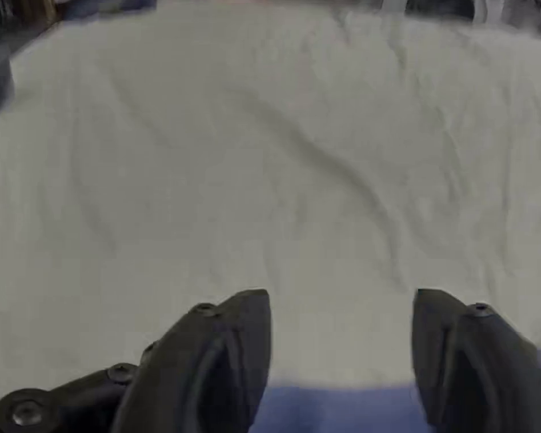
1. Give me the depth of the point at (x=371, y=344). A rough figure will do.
9 in
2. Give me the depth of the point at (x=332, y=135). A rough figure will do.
15 in
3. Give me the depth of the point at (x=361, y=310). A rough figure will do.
10 in
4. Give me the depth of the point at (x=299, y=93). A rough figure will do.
17 in
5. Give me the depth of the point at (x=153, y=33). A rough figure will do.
24 in
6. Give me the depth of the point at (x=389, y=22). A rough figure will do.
27 in
